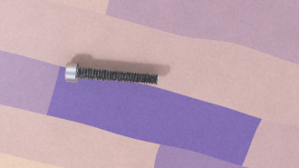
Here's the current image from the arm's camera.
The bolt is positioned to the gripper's left.
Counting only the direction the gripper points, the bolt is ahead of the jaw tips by 2.9 inches.
